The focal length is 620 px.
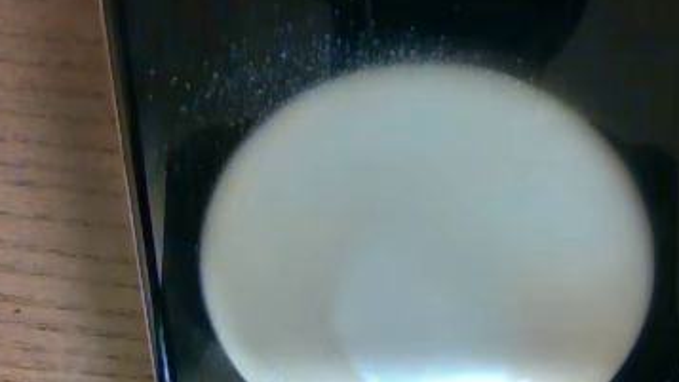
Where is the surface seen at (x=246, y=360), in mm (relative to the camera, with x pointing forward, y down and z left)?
(80, 22, 12)

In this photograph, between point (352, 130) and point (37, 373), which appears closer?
point (352, 130)

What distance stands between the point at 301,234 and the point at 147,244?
0.02 m

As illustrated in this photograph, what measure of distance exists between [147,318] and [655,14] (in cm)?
7.5

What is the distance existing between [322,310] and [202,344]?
0.056 ft

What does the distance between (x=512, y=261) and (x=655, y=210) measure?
0.058 feet

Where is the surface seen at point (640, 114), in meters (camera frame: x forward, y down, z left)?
(0.065, -0.008, -0.033)

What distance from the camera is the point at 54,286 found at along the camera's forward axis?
0.09 metres

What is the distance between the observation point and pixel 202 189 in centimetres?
7.4

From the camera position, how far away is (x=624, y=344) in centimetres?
7.3

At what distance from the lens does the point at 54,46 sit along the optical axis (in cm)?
7.9

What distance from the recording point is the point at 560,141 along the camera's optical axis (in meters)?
0.07

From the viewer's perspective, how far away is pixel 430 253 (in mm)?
71

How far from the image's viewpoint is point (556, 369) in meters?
0.07

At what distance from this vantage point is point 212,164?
73mm

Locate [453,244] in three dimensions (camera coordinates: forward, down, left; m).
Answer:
(0.070, 0.006, -0.013)

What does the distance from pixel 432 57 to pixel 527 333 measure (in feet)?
0.12

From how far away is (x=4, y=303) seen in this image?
9.2 centimetres

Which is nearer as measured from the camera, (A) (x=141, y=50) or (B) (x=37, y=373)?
(A) (x=141, y=50)
